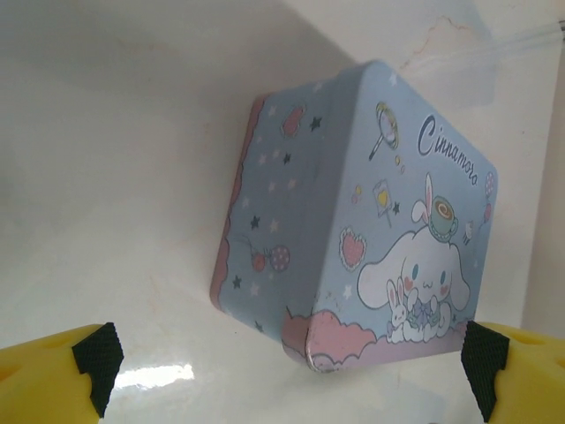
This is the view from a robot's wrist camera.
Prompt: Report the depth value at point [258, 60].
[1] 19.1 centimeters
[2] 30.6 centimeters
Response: [1]

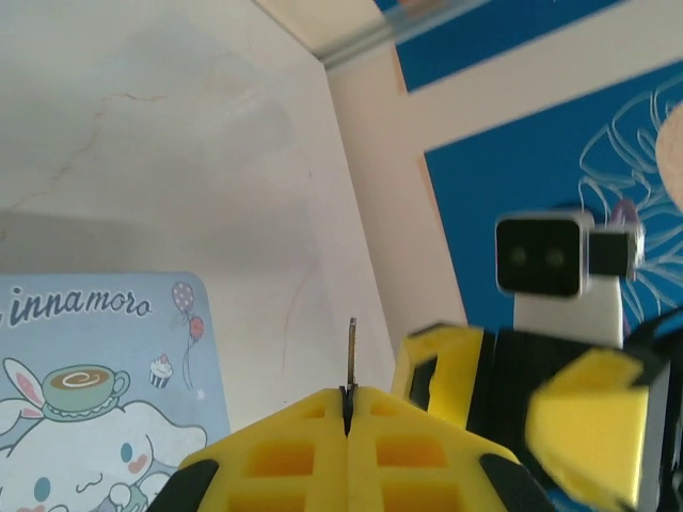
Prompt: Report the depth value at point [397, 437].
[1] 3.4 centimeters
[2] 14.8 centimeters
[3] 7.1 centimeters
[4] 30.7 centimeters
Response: [3]

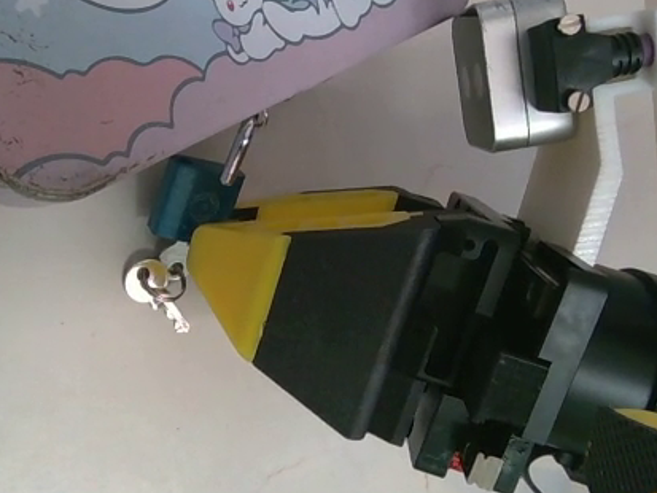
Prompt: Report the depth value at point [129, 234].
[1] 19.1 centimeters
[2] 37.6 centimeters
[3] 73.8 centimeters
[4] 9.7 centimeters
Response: [1]

